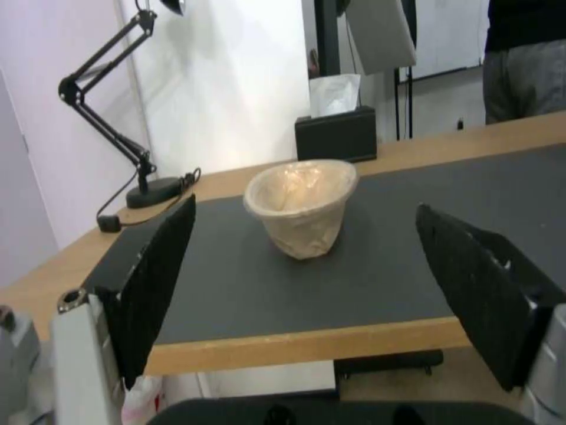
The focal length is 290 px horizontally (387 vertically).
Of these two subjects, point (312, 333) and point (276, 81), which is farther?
point (276, 81)

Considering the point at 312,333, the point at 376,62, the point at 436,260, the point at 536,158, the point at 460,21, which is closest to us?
the point at 436,260

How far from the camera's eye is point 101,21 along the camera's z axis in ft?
2.68

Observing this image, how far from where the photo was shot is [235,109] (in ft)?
2.87

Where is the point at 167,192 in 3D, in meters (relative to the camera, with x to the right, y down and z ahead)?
(-0.295, -0.041, 0.738)

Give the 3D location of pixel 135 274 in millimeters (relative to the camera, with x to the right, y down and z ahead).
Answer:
(-43, 13, 84)

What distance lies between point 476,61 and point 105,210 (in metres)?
3.05

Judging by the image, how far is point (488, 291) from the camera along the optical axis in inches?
3.28

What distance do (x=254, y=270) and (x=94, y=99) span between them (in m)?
0.80

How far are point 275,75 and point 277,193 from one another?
484mm

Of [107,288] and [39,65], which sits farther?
[39,65]

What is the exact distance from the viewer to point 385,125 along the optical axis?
2.89 metres

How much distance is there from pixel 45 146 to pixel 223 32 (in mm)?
648

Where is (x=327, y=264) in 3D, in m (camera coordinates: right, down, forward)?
(0.057, 0.048, 0.362)

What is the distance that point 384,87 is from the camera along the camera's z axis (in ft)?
9.19

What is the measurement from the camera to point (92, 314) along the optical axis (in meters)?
0.07

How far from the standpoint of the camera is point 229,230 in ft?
1.66

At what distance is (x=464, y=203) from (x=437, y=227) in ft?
1.25

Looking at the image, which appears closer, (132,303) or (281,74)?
(132,303)

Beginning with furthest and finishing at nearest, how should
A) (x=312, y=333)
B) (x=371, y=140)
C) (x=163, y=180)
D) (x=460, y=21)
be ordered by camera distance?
(x=460, y=21) → (x=163, y=180) → (x=371, y=140) → (x=312, y=333)

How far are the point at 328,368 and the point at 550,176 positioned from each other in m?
0.83

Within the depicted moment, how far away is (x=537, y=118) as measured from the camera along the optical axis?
2.458 feet

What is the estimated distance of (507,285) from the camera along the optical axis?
0.08 metres
